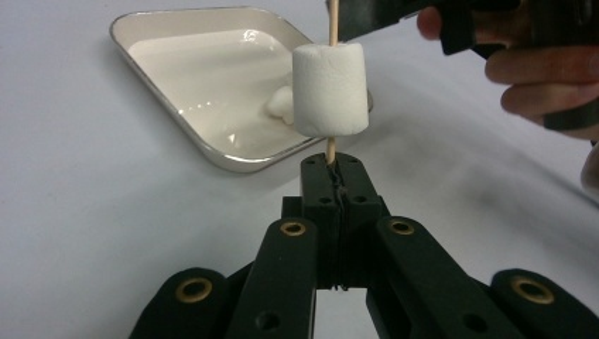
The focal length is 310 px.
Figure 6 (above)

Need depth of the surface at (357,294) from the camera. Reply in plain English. About 15.5 centimeters.
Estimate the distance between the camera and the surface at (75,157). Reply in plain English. It's 15.1 centimeters away.
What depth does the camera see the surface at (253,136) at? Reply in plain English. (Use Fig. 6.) Looks like 19.9 centimeters.
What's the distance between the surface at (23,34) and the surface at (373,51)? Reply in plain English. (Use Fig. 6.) Looks like 30.5 centimeters.
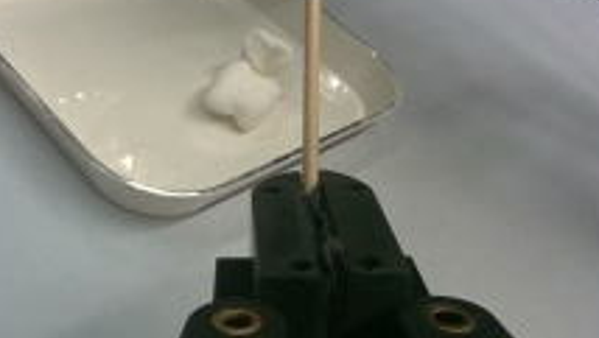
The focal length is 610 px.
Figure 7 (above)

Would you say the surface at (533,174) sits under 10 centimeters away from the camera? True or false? false
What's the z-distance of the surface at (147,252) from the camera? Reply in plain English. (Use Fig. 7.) It's 17.9 centimeters away.
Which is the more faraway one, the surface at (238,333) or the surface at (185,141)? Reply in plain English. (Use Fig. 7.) The surface at (185,141) is the farther one.
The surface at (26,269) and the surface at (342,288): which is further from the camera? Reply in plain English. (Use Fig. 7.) The surface at (26,269) is further away.
